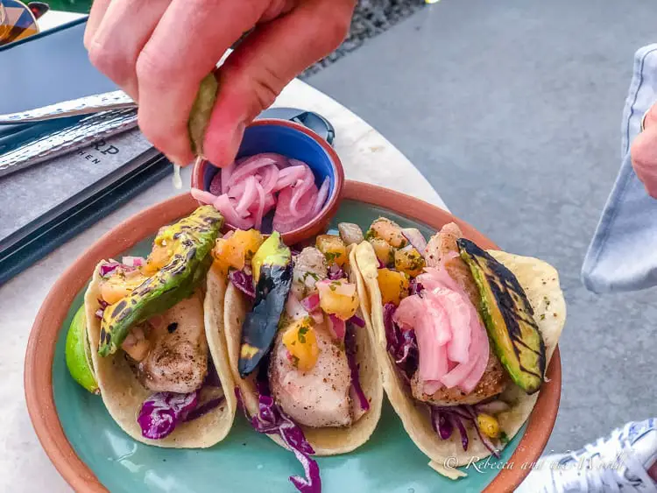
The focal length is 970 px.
the grilled fish fillet seen at x=469, y=285 span across (cm) = 5
the small blue ceramic bowl seen at x=292, y=149 span across (cm) = 8
est. distance the lime wedge on plate seen at x=81, y=353 to the grilled fish fillet seen at x=469, y=285 (cm) = 20
camera-nearest of the small blue ceramic bowl seen at x=292, y=149 and the grilled fish fillet seen at x=469, y=285 = grilled fish fillet
direct distance the small blue ceramic bowl seen at x=292, y=149–the grilled avocado slice seen at x=507, y=317 (cm) = 18
